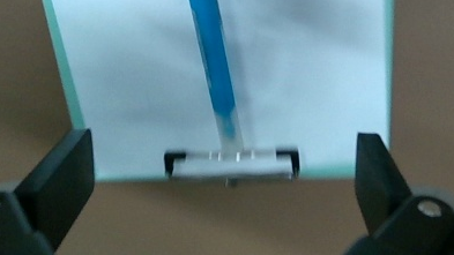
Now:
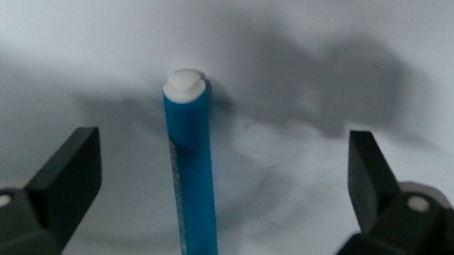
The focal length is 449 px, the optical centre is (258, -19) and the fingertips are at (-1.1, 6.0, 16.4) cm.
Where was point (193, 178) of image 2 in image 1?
[210, 34]
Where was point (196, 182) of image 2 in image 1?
[213, 37]
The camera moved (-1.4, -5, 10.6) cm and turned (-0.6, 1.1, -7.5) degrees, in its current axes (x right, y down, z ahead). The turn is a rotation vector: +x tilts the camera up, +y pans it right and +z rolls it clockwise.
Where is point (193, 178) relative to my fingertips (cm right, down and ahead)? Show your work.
In image 1: (210, 34)
Lens distortion: small
With the camera's turn undone = (210, 34) rotated by (0.6, -1.1, 7.5) degrees = (195, 22)
Parallax in y = 22 - 178 = -156 px
Pixels from centre = 22 - (-19) = 41 px
Depth = (focal length · move down - pixels from centre · move ahead) / parallax = (449 · (-5) - 41 · 10.6) / (-156) = (-2245 - 434.6) / (-156) = -2679.6 / (-156) = 17.2 cm
Right of the camera = (x - centre x) · depth / focal length = (193 - 258) · 17.2 / 449 = -2.5 cm
Down from the camera = (y - centre y) · depth / focal length = (178 - (-19)) · 17.2 / 449 = 7.5 cm
Offset = (right, down, depth) - fingertips = (-2.5, 7.5, 17.2) - (-1.1, 6.0, 16.4) = (-1.4, 1.5, 0.8) cm
Would closing now pinch that exact spot? maybe
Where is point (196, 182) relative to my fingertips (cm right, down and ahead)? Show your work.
In image 1: (213, 37)
Lens distortion: small
With the camera's turn undone = (213, 37) rotated by (0.6, -1.1, 7.5) degrees = (198, 25)
Parallax in y = 25 - 182 = -157 px
Pixels from centre = 25 - (-19) = 44 px
Depth = (focal length · move down - pixels from centre · move ahead) / parallax = (449 · (-5) - 44 · 10.6) / (-157) = (-2245 - 466.4) / (-157) = -2711.4 / (-157) = 17.3 cm
Right of the camera ≈ -2.4 cm
Down from the camera ≈ 7.9 cm
Offset = (right, down, depth) - fingertips = (-2.4, 7.9, 17.3) - (-1.1, 6.0, 16.4) = (-1.3, 1.9, 0.9) cm
Would closing now pinch that exact spot? no
